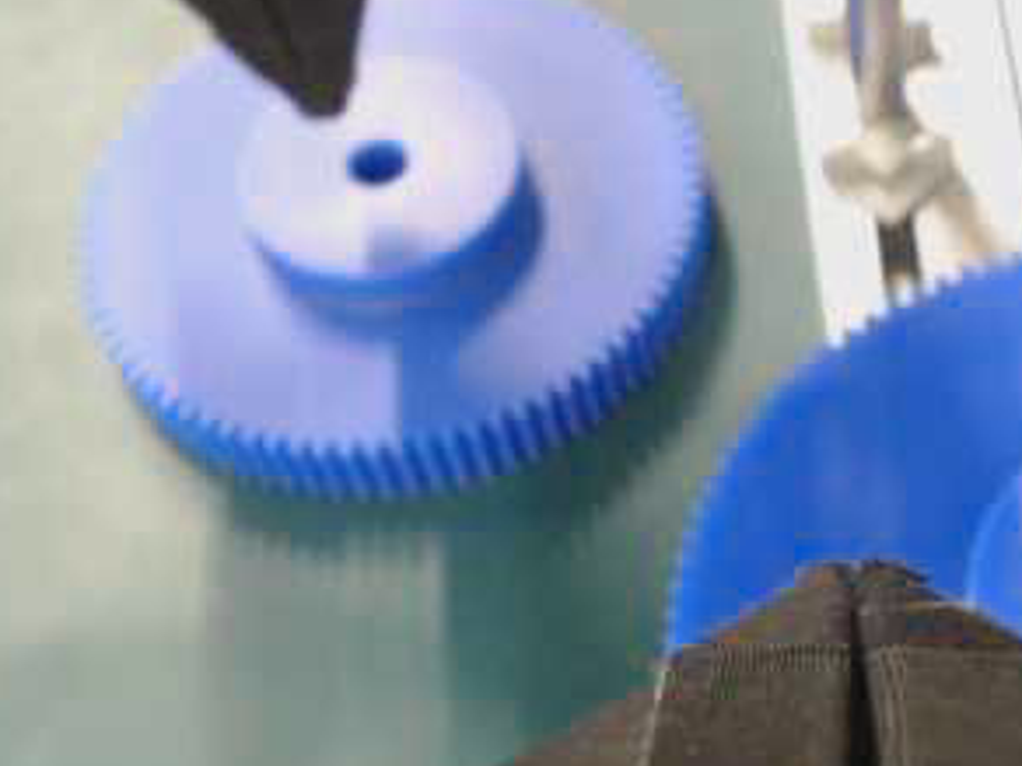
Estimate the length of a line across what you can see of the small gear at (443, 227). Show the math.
Physical size ~ 12.1 cm
Edge pixels: (108, 355), (694, 133)
Size in the image = sqrt((694 - 108)**2 + (355 - 133)**2) = 627 px
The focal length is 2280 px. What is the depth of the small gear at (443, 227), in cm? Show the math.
Depth = focal length * physical size / size in the image = 2280 * 12.1 / 627 = 44.0 cm
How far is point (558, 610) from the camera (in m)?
0.420
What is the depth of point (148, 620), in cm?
42.6
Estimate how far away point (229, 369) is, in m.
0.429
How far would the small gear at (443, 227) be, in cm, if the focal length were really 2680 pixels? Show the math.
Depth = focal length * physical size / size in the image = 2680 * 12.1 / 627 = 51.7 cm
